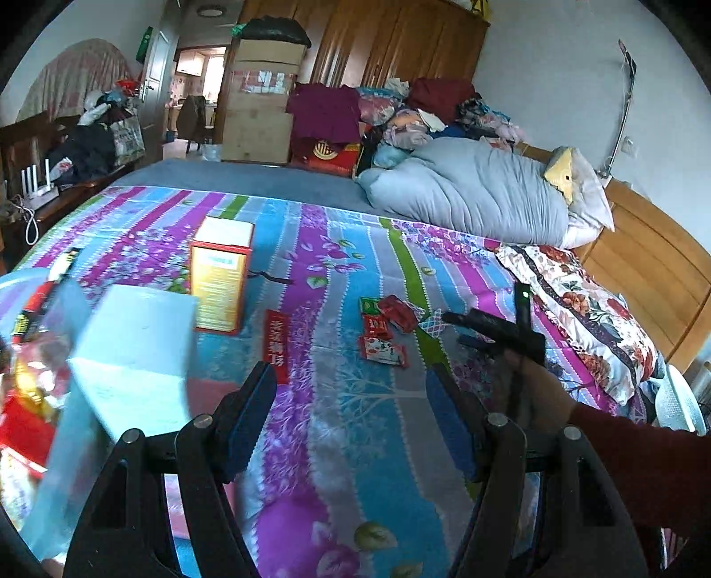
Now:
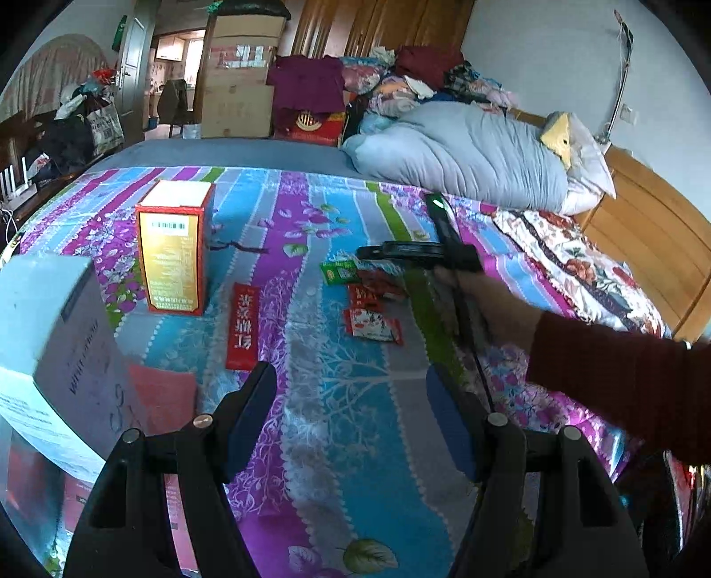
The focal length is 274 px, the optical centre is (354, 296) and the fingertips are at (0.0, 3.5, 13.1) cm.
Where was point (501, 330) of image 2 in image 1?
[496, 359]
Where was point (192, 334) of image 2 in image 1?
[230, 351]
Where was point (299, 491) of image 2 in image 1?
[321, 480]
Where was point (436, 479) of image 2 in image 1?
[434, 477]
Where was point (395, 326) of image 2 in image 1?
[402, 352]
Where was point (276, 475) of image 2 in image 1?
[304, 467]
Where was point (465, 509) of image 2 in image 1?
[462, 505]
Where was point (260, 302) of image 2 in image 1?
[289, 327]
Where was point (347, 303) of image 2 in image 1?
[362, 331]
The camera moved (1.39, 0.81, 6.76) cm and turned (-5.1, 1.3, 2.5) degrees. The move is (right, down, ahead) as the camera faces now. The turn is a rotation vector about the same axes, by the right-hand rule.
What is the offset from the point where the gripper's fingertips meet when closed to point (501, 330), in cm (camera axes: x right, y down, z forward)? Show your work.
Match in image 1: (496, 359)
Lens distortion: too large to triangulate
Depth by eye ≈ 31.2 cm
Right of the camera ≈ 18.8 cm
Down from the camera ≈ 4.3 cm
From the fingertips = (right, down, depth) − fingertips = (18.8, 4.3, 31.2) − (0.0, 3.5, 13.1) = (18.8, 0.8, 18.1) cm
Would the fingertips close on that exact spot? no
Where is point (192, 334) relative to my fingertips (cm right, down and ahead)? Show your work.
Match in image 1: (230, 351)
Lens distortion: too large to triangulate
Depth by eye ≈ 27.4 cm
Right of the camera ≈ -18.6 cm
Down from the camera ≈ 4.4 cm
From the fingertips = (right, down, depth) − fingertips = (-18.6, 4.4, 27.4) − (0.0, 3.5, 13.1) = (-18.6, 0.9, 14.3) cm
Would the fingertips close on that exact spot? no
